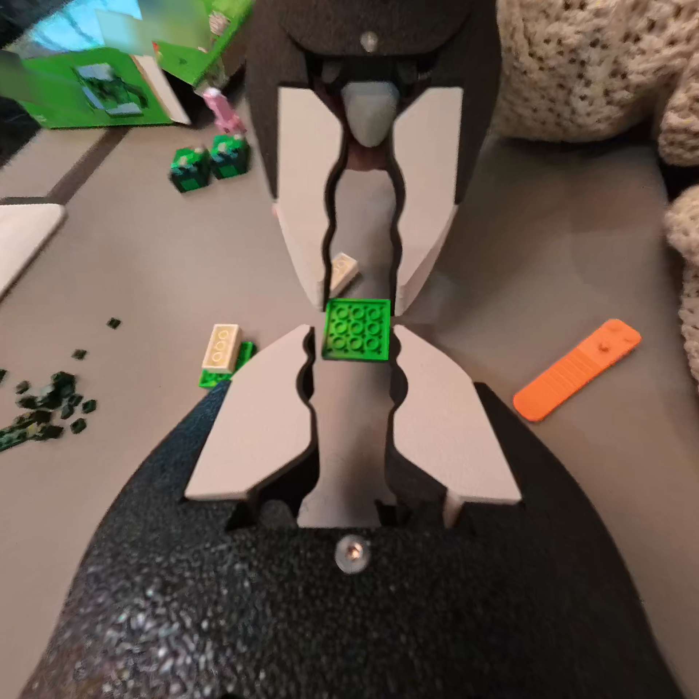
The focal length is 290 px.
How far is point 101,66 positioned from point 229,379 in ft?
1.557

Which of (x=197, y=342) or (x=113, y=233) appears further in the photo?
(x=113, y=233)

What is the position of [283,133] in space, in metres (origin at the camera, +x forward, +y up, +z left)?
(0.122, 0.090, 0.027)

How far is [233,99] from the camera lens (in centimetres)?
37.4

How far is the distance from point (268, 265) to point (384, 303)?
0.131m

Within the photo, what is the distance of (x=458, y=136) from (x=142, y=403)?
241mm

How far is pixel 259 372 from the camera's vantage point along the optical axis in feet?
0.318

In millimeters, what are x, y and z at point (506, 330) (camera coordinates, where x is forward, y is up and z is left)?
(176, 11, -94)

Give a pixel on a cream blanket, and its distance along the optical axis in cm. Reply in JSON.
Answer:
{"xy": [590, 68], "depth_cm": 16.5}

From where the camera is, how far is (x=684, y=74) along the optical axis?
0.151 m

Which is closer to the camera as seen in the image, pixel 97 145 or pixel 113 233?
pixel 113 233

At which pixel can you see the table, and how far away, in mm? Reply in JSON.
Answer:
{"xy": [151, 264], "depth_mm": 266}

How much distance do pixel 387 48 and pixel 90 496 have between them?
0.906 feet

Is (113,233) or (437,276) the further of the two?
(113,233)

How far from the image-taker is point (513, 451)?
0.072 metres

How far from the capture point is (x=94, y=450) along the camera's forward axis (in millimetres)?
195

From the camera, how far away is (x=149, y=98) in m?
0.350

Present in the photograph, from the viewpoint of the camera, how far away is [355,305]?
148 millimetres

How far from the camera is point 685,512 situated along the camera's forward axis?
12.5 centimetres
